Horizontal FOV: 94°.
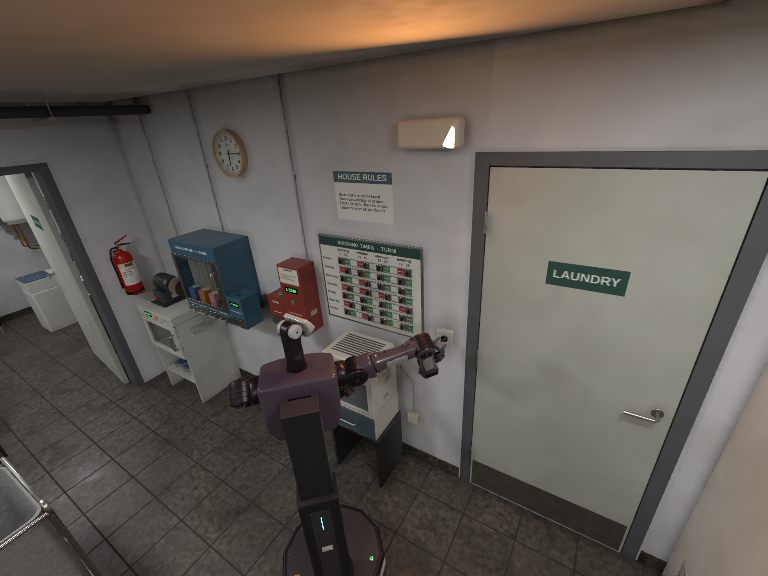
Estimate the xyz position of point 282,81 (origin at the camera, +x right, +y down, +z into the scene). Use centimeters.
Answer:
(-54.6, -111.2, 192.4)

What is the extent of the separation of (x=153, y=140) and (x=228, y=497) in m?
2.692

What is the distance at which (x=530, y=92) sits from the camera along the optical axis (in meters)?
1.351

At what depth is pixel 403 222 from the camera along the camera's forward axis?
1876 millimetres

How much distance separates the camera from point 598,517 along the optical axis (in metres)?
1.958

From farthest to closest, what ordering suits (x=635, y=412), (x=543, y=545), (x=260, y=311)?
(x=260, y=311) > (x=543, y=545) > (x=635, y=412)

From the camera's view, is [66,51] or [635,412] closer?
[66,51]

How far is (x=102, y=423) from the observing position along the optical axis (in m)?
3.112

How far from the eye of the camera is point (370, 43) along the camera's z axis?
50.45 inches

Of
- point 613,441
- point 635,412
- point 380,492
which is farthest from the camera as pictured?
point 380,492

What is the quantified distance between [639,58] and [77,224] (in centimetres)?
374.3

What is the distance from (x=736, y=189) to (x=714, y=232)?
5.76 inches

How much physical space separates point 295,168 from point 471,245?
3.763 ft

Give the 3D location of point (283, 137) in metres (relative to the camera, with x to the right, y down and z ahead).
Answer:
(-0.584, -0.874, 2.075)

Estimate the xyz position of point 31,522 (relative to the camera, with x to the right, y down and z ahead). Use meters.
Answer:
(-1.503, 1.000, 1.524)

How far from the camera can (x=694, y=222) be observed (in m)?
1.242

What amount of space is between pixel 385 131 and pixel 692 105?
1151 millimetres

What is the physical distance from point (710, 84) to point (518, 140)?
0.574m

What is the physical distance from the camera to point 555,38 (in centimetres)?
124.9

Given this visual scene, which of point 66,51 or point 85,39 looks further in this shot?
point 66,51

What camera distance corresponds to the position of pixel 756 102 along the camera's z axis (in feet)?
3.487

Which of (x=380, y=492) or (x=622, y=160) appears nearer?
(x=622, y=160)

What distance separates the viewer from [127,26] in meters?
0.881
